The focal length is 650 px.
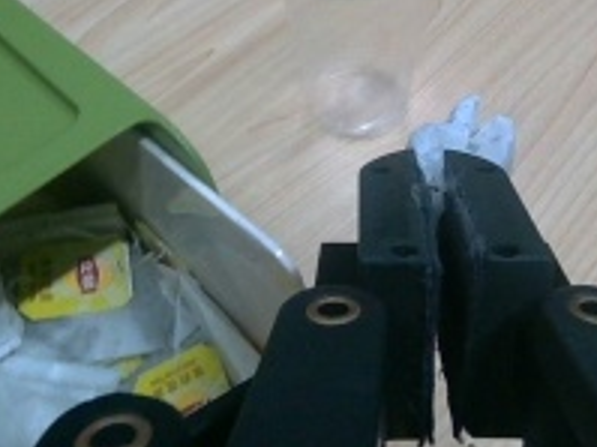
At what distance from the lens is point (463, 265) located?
8.4 cm

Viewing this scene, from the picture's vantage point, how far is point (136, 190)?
0.201m

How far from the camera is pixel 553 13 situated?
1.139 feet

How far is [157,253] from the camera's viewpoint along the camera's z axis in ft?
0.737

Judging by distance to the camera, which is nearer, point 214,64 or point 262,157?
point 262,157

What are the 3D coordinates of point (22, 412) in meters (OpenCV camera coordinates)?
(-0.072, 0.050, 0.183)

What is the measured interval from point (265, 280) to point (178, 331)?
64mm

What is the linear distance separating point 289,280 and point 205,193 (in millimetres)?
28

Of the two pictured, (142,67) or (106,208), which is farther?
(142,67)

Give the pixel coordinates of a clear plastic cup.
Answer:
(355, 7)

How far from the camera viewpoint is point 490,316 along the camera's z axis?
0.079m

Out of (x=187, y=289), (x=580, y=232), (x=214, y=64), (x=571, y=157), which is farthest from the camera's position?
(x=214, y=64)

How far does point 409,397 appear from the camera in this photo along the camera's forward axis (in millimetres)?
83

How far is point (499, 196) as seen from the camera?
0.305 feet

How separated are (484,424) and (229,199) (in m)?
0.226

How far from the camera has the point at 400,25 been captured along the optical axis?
246mm

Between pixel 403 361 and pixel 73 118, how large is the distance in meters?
0.111

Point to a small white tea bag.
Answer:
(463, 139)

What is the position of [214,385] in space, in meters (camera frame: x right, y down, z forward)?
(-0.025, 0.050, 0.209)
